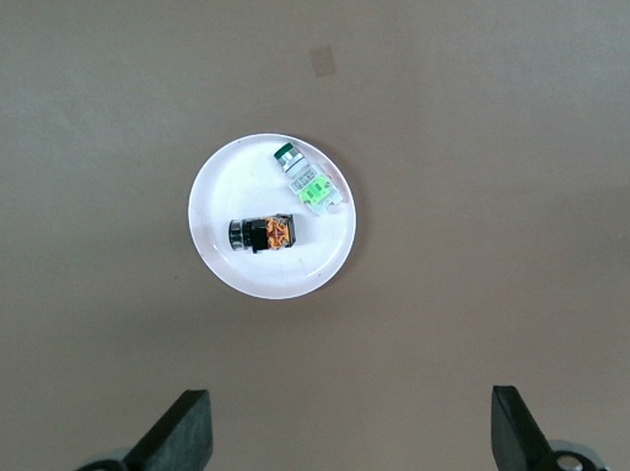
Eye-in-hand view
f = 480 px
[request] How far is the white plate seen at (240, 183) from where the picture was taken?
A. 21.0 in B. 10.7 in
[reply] A. 21.0 in
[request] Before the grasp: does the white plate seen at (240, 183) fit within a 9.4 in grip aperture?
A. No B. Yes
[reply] B. Yes
